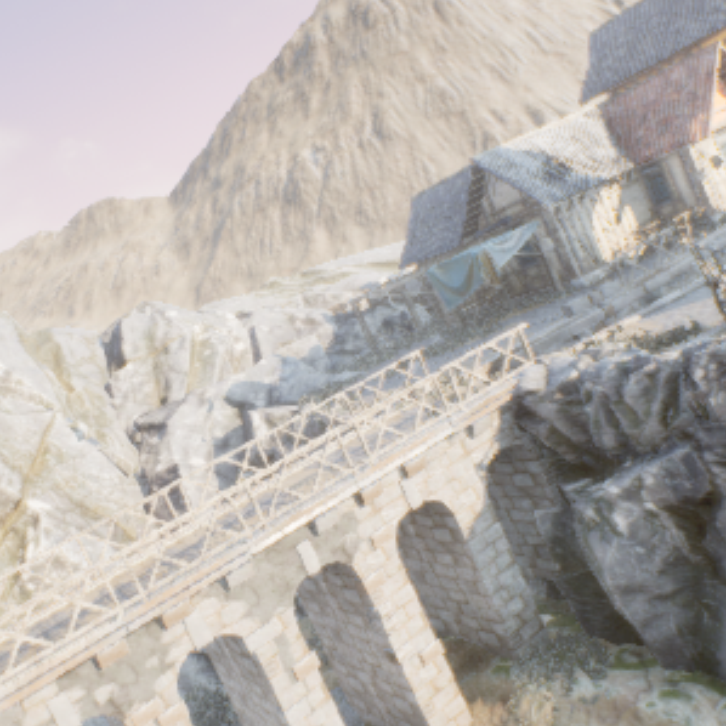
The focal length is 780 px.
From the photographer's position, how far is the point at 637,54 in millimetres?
39061

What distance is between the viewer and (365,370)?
117 ft

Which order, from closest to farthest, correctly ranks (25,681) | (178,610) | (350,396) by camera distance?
(25,681), (178,610), (350,396)

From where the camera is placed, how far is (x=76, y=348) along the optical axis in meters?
39.0

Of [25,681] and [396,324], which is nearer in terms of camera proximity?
[25,681]

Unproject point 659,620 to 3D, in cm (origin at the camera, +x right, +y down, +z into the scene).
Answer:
(623, 566, 1801)

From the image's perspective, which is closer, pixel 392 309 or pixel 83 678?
pixel 83 678

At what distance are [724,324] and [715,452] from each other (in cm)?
314

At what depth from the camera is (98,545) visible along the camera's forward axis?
29.3m

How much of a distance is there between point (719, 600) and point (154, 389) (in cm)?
2666

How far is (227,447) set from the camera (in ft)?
111

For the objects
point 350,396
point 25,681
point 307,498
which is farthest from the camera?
point 350,396

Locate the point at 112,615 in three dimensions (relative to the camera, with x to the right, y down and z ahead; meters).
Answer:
(-5.04, 5.09, 14.69)

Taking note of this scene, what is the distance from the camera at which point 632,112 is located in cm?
3541

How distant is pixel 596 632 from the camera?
65.7ft

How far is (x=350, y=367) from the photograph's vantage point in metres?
35.6

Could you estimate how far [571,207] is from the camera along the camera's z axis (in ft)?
107

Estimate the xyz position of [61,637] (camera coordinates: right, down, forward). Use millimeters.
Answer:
(-6209, 5670, 14873)

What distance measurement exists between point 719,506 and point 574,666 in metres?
5.45

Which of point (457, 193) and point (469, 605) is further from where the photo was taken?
point (457, 193)

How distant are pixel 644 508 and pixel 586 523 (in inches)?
75.4

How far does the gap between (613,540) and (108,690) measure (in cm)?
1127

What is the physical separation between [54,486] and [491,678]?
19281 millimetres
